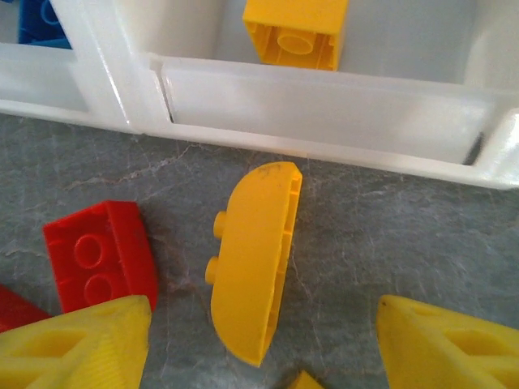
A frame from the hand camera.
Should you shift left or right to be lined up with the bins near 324,89? Answer in a sentence.
Aligning the TCP with the bins near 324,89 requires a shift to the right.

Quick one: fingertip distance to the yellow curved brick near 252,260? Answer in a sentence.
The yellow curved brick near 252,260 is located 0.6in from the end effector's fingertips.

In the gripper frame, how far must I translate up or down so I'm aligned with the bins near 324,89? Answer in a sentence.
In tool coordinates, the vertical delta from the gripper's pointing axis to the bins near 324,89 is 2.4in up.

Let me know the depth of the bins near 324,89. Answer in a sentence.
From the viewpoint of this photo, the bins near 324,89 are 3.3in away.

